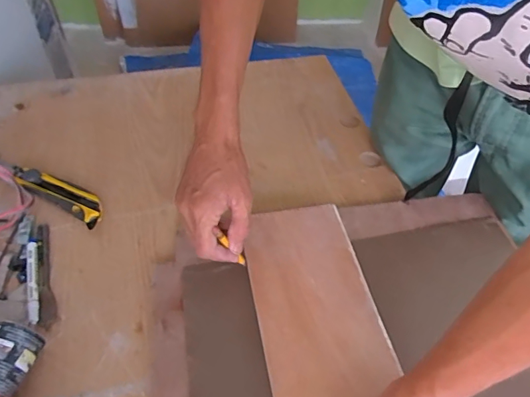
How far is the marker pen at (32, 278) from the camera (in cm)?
48.3
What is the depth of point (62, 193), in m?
0.550
